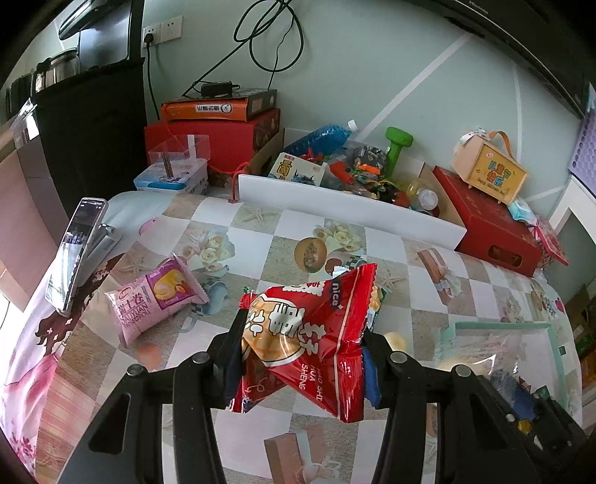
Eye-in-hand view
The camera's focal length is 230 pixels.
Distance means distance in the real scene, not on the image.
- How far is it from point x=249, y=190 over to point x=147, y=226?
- 173 millimeters
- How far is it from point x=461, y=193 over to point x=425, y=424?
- 547 millimeters
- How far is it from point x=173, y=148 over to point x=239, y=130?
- 158 millimeters
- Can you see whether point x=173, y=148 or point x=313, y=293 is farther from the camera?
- point x=173, y=148
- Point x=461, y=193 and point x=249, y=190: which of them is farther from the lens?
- point x=461, y=193
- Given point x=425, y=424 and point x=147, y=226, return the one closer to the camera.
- point x=425, y=424
